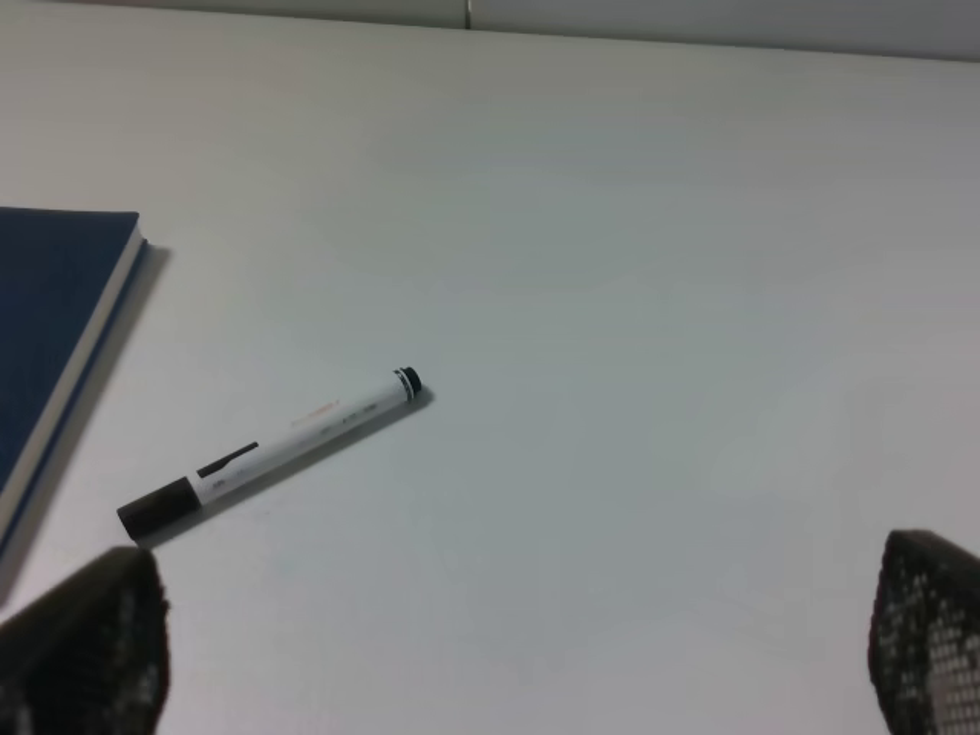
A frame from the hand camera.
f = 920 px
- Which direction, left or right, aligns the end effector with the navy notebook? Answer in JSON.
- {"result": "left"}
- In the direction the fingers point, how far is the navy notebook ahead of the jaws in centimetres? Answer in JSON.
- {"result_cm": 36.3}
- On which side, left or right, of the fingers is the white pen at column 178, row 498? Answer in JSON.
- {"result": "left"}
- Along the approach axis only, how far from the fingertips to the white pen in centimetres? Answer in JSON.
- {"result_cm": 24.9}
